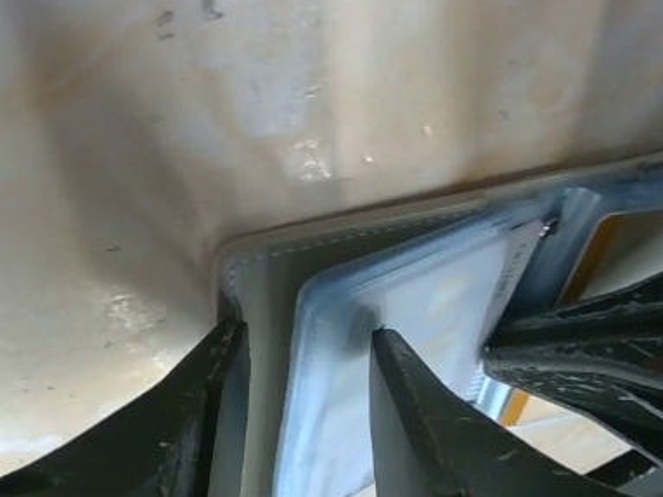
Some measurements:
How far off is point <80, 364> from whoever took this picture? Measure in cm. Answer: The depth is 14.2 centimetres.
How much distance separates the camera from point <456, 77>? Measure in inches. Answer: 5.3 inches, roughly.
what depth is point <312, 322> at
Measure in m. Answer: 0.145 metres.
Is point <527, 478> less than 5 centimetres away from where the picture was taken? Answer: no
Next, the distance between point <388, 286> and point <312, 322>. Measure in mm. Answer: roughly 18 millimetres
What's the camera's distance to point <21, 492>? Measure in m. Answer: Maybe 0.069 metres.
